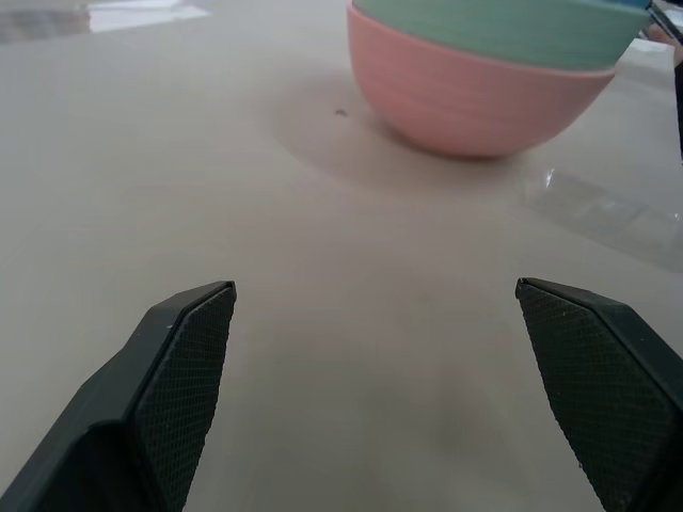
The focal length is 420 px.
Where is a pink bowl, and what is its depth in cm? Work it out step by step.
Location: (461, 104)
Endpoints: (353, 68), (572, 122)
Size in the image = √((572 - 353)² + (122 - 68)²) = 226 px
True size ≈ 10.4 cm
Depth = focal length × true size / size in the image = 420 × 10.4 / 226 = 19.3 cm
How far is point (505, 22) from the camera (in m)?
0.15
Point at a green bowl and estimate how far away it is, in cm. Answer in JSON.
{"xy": [558, 34], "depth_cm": 15.3}
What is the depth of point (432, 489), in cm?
9.2
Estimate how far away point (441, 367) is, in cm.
11.4
